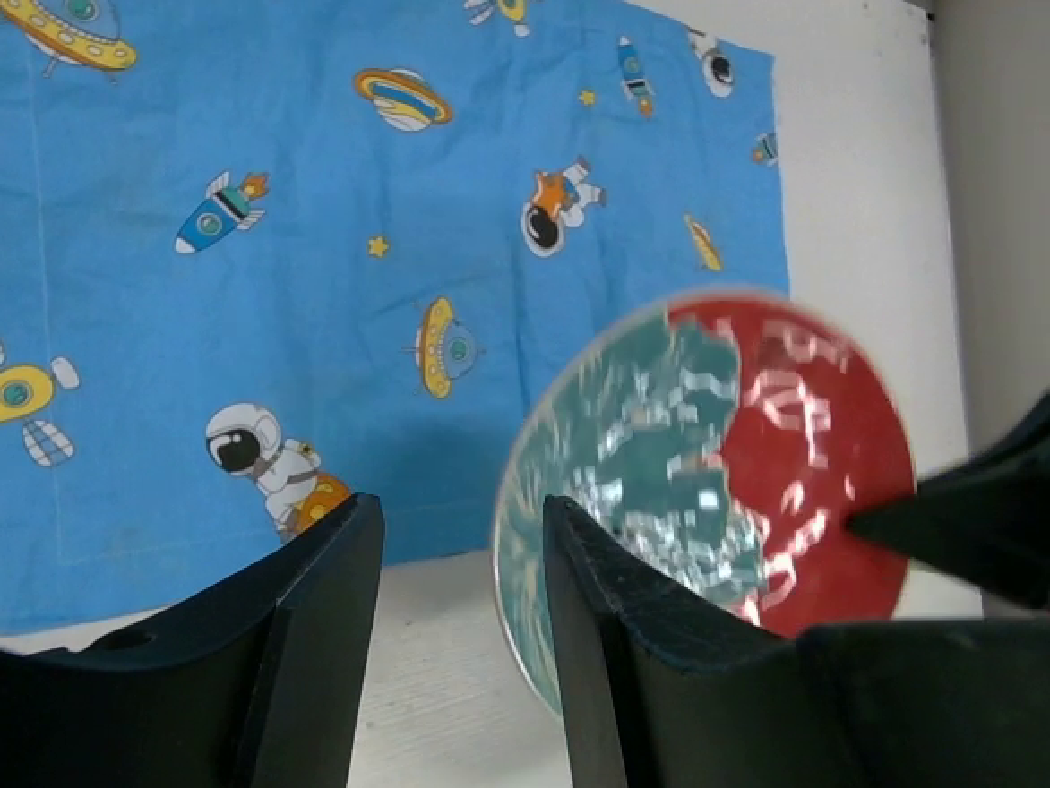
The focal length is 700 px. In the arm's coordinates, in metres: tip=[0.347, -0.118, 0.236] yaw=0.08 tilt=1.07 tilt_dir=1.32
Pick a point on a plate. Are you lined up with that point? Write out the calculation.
Plate: pixel (721, 427)
Where the gripper would land if lowered straight down: (242, 503)
Gap right in the image: about 0.178 m
Gap up in the image: about 0.033 m
Image right, in the arm's axes = (cos(yaw), sin(yaw)) = (cos(0.08), sin(0.08)) = (0.997, 0.080)
Image up, in the arm's axes = (-sin(yaw), cos(yaw)) = (-0.080, 0.997)
Move = gap right * image right + gap up * image up = 0.178 * (0.997, 0.080) + 0.033 * (-0.080, 0.997) = (0.175, 0.047) m
Goal = tip + move = (0.347, -0.118) + (0.175, 0.047) = (0.522, -0.071) m
Distance to move = sqrt(0.175^2 + 0.047^2) = 0.181 m
Lined up (within 0.02 m)? 0.181 >= 0.02, so no
